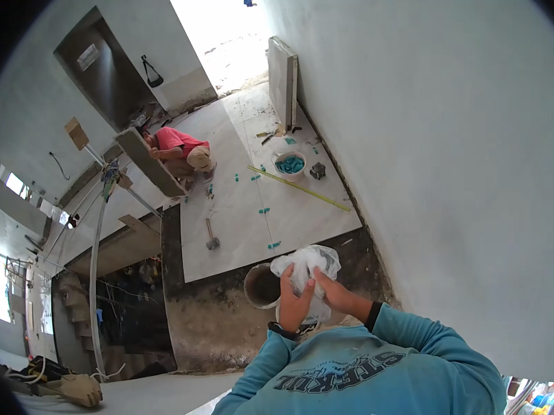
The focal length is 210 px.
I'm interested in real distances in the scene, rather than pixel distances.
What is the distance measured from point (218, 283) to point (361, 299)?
128.0 cm

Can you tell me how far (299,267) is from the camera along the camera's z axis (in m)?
0.46

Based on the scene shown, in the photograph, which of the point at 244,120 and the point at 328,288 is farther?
the point at 244,120

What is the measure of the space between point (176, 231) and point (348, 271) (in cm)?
140.8

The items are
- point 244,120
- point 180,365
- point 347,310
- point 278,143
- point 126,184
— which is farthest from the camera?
point 244,120

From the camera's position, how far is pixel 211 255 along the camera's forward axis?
1.53 meters

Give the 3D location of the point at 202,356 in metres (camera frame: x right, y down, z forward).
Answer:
(-0.579, 1.082, 1.220)

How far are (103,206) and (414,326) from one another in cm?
164.6

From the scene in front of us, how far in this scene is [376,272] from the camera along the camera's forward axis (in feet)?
4.12

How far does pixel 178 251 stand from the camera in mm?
1600

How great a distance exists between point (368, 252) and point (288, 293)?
1.08m

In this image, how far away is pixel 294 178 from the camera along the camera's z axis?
1.62 m

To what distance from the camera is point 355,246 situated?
1.38m

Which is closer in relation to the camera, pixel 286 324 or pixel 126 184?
pixel 286 324

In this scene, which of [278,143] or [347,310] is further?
[278,143]

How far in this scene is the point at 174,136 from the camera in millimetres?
1445

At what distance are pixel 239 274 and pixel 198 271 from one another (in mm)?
332

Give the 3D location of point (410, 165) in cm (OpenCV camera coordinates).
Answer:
(44.9, -15.1, 61.1)

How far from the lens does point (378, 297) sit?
1.20 meters

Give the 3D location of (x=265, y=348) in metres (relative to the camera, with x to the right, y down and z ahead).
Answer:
(-0.030, 0.299, 0.382)

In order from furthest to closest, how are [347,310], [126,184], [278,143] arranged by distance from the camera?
[278,143], [126,184], [347,310]

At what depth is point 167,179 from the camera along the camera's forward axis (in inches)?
57.08

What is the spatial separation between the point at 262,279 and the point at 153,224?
4.858ft
